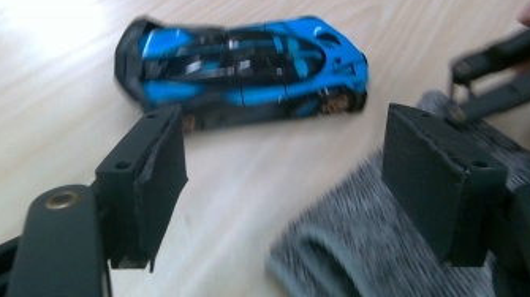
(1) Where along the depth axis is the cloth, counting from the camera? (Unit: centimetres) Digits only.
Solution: 15.9
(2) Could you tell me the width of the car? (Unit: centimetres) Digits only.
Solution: 6.0
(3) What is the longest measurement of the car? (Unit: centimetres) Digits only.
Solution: 14.6
